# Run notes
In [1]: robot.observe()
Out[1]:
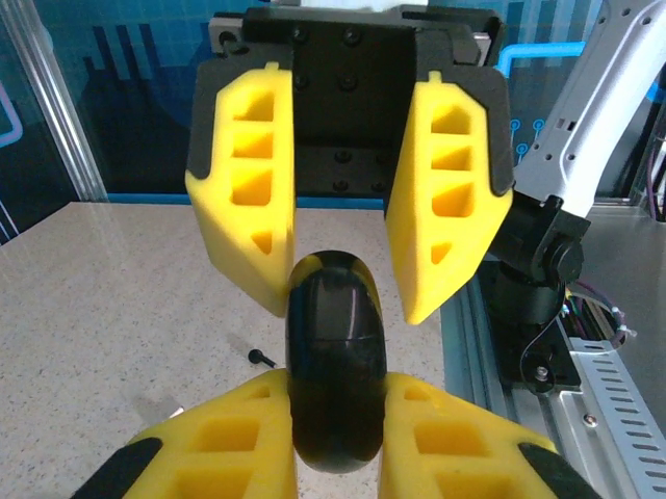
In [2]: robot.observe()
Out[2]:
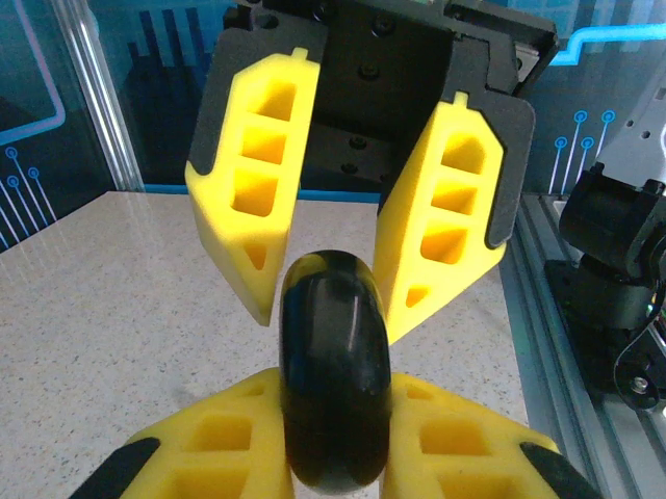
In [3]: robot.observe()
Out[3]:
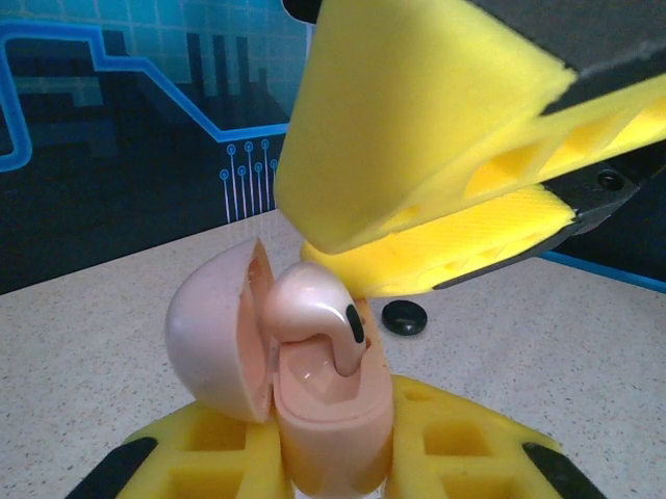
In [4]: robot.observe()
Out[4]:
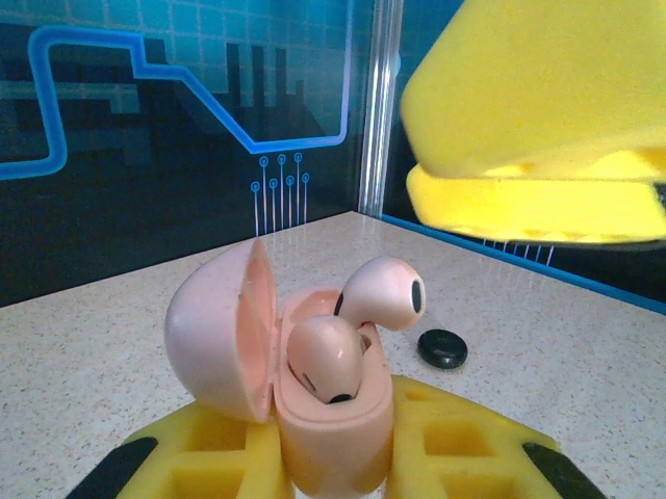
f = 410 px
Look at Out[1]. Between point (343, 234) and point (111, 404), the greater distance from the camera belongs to point (343, 234).
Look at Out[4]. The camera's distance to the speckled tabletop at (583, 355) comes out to 16.7 in.
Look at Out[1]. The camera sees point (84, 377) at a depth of 16.4 in.
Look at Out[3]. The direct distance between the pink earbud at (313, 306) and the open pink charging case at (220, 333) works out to 0.8 in.
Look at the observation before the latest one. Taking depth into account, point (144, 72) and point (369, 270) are 22.6 in apart.
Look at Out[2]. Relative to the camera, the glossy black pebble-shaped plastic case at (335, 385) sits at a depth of 2.5 in.
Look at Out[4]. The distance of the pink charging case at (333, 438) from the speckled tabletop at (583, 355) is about 18.0 in.
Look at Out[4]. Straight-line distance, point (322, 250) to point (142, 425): 15.4 in.
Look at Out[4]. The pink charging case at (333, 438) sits 2.4 in from the camera.
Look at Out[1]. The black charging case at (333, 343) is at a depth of 2.8 in.
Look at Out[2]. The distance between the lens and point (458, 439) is 2.6 in.
